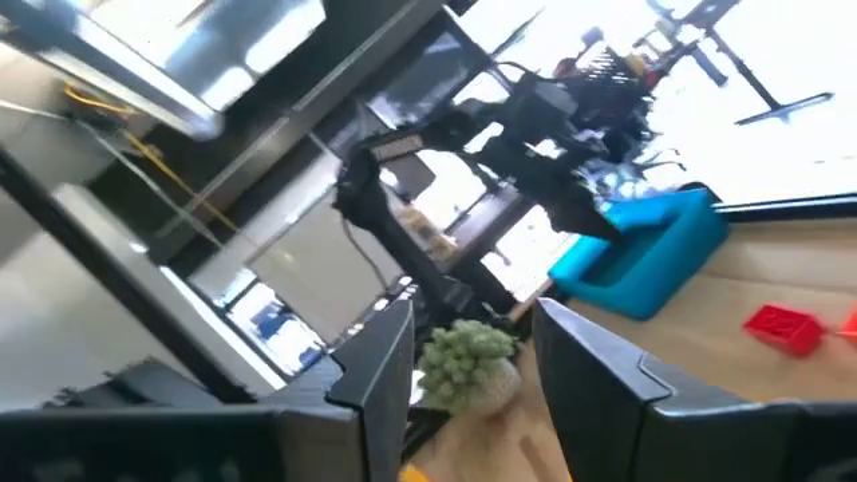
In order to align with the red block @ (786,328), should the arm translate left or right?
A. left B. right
B. right
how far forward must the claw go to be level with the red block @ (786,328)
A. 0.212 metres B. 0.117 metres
A. 0.212 metres
